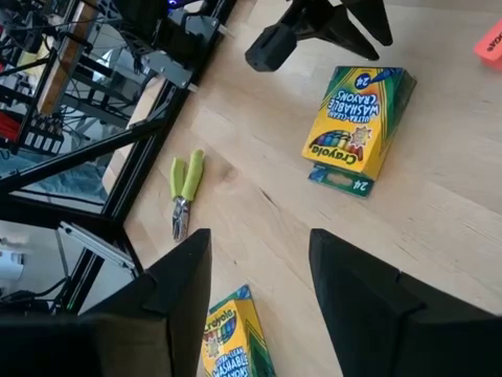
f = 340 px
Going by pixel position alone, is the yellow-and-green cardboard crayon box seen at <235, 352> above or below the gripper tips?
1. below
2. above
1.
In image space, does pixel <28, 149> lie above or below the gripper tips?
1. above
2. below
1.
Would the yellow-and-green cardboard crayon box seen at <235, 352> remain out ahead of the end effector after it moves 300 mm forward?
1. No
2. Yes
1.
